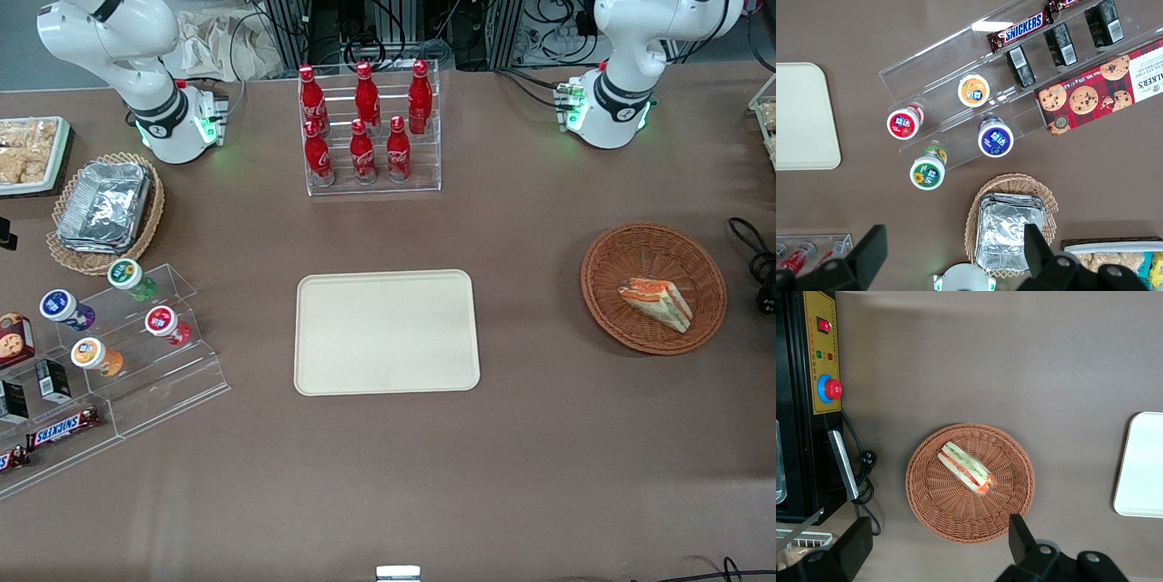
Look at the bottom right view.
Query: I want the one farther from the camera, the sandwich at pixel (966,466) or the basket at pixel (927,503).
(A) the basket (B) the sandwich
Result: A
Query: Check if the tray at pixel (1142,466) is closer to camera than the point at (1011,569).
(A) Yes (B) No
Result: B
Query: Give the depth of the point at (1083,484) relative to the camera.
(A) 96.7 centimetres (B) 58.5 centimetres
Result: B
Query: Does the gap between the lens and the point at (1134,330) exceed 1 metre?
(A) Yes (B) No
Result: B
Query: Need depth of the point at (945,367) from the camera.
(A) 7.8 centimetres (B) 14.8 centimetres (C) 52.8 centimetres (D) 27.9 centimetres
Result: C
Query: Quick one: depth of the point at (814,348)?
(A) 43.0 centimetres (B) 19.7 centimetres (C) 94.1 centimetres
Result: A
